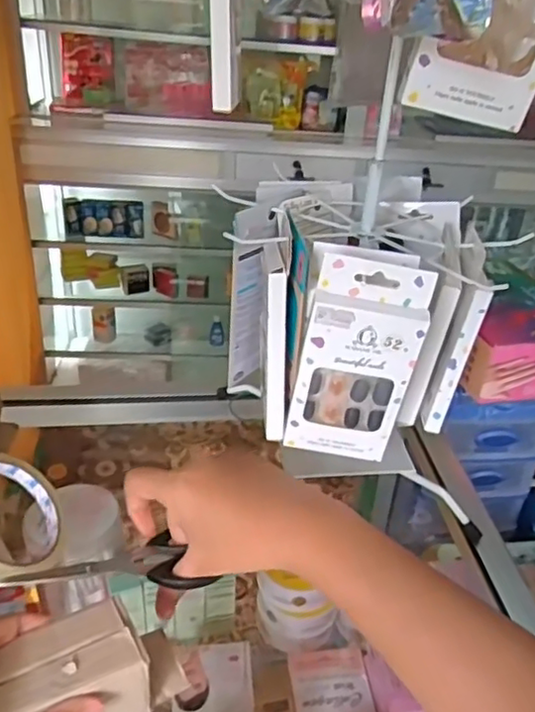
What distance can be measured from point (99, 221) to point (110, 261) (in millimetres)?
153

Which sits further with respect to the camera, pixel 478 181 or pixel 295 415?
pixel 478 181

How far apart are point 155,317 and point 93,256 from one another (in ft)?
0.863

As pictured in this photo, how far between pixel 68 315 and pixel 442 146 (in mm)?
1404

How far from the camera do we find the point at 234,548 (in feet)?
1.267

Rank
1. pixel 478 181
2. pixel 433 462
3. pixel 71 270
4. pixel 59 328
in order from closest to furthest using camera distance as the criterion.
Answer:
pixel 433 462
pixel 478 181
pixel 71 270
pixel 59 328

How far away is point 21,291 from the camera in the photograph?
5.300 ft

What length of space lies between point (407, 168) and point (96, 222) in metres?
0.956

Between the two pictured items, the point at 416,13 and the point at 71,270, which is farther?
the point at 71,270

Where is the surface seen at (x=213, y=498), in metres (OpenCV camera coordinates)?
(-0.033, 0.087, 0.389)

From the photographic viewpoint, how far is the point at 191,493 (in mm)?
391

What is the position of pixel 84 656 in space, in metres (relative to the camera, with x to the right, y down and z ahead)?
(-0.098, 0.161, 0.346)

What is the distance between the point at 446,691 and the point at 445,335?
0.222m

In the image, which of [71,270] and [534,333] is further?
[71,270]

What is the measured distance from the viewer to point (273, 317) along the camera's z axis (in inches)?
15.73

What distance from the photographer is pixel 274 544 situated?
379mm

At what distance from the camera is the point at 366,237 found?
1.438ft

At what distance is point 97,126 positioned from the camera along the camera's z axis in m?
1.774

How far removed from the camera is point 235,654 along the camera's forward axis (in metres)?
0.597

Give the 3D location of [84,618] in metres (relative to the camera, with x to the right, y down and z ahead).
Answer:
(-0.103, 0.148, 0.364)

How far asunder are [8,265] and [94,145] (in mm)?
464

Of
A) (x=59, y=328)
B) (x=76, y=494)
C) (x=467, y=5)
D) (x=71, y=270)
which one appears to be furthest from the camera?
(x=59, y=328)

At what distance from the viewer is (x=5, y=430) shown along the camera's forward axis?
0.569 m
